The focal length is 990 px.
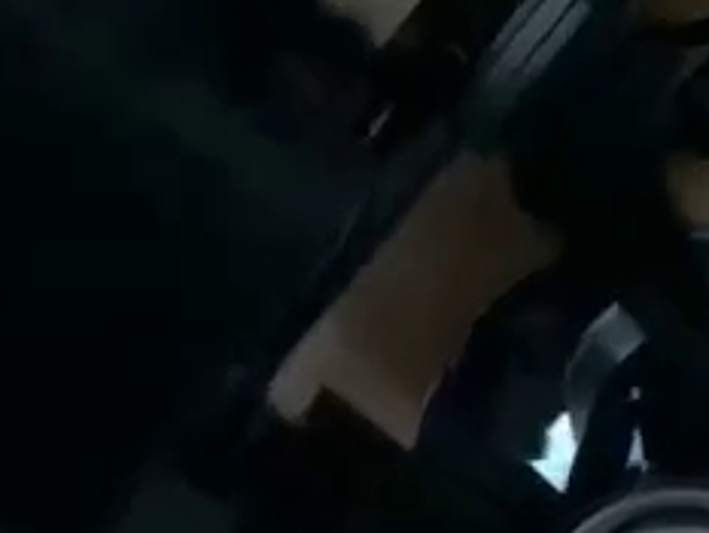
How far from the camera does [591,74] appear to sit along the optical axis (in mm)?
125

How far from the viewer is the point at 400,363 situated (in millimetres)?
201

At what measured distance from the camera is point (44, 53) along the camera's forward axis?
6.6 centimetres

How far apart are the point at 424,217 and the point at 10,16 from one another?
13.5 centimetres

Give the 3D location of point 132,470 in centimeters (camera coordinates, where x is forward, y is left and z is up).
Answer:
(7.6, 1.6, -1.5)

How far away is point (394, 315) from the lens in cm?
20.0

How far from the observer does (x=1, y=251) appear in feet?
0.230

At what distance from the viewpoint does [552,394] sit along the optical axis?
16.6 cm

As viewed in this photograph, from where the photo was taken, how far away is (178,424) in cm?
7.5

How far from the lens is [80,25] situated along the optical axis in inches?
2.58

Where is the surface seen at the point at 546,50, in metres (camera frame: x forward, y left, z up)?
(0.122, -0.024, 0.026)

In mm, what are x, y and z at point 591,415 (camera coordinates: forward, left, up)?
(162, -40, -25)

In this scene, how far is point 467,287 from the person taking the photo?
195 millimetres
